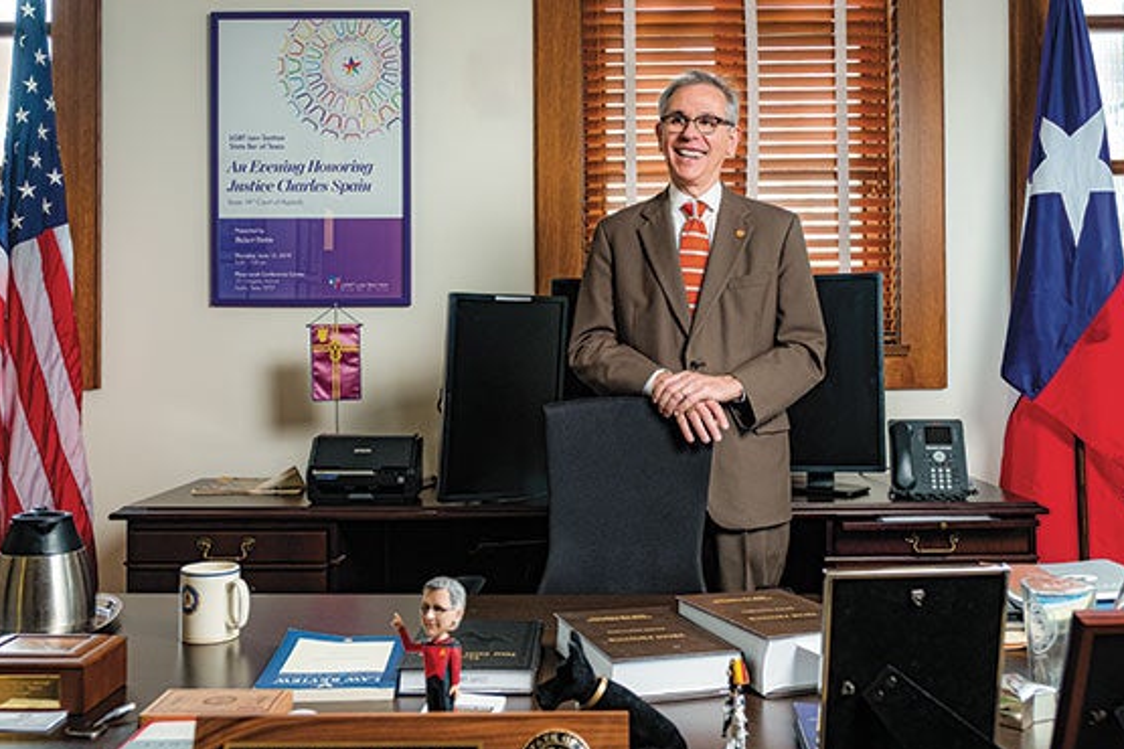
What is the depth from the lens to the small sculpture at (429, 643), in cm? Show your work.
Opposite edges: (440, 576), (429, 711)
Actual size across the line of sight ≈ 11.6 cm
Size in the image = √((440 − 429)² + (711 − 576)²) = 135 px
Focal length ≈ 1160 px
Distance = focal length × actual size ÷ size in the image = 1160 × 11.6 ÷ 135 = 99.7 cm
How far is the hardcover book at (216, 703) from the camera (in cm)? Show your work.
Opposite edges: (144, 708), (293, 698)
Actual size across the line of sight ≈ 14.1 cm
Size in the image = √((293 − 144)² + (708 − 698)²) = 149 px
Distance = focal length × actual size ÷ size in the image = 1160 × 14.1 ÷ 149 = 109.8 cm
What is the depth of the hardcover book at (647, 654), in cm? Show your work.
Opposite edges: (564, 612), (724, 695)
Actual size across the line of sight ≈ 18.8 cm
Size in the image = √((724 − 564)² + (695 − 612)²) = 180 px
Distance = focal length × actual size ÷ size in the image = 1160 × 18.8 ÷ 180 = 121.2 cm
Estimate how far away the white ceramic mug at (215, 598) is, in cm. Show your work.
Opposite edges: (215, 561), (215, 645)
Actual size across the line of sight ≈ 10.4 cm
Size in the image = 645 − 561 = 84 px
Distance = focal length × actual size ÷ size in the image = 1160 × 10.4 ÷ 84 = 143.6 cm
